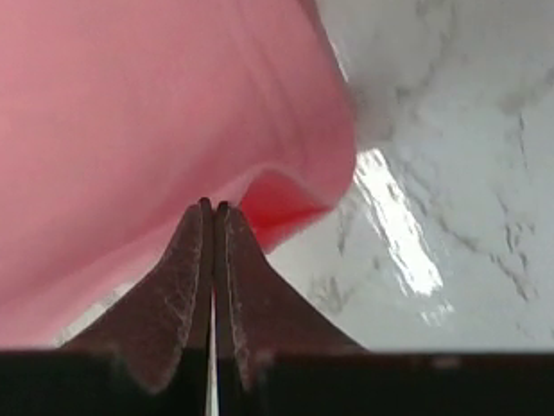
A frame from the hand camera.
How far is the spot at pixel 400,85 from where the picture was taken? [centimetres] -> ~18.9 cm
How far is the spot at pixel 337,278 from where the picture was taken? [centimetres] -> ~22.3 cm
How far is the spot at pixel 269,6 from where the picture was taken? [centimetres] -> ~19.2 cm
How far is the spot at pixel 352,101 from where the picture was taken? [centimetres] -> ~19.6 cm
